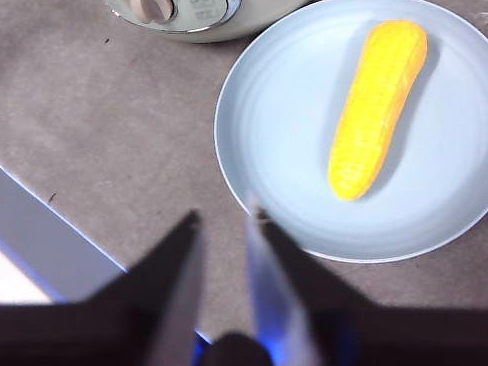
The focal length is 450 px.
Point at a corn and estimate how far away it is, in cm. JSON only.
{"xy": [394, 52], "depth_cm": 29.9}
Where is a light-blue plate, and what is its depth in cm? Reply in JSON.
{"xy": [452, 157], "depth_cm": 29.7}
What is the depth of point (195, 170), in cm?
35.2
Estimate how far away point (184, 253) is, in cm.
9.8
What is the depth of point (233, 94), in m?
0.349
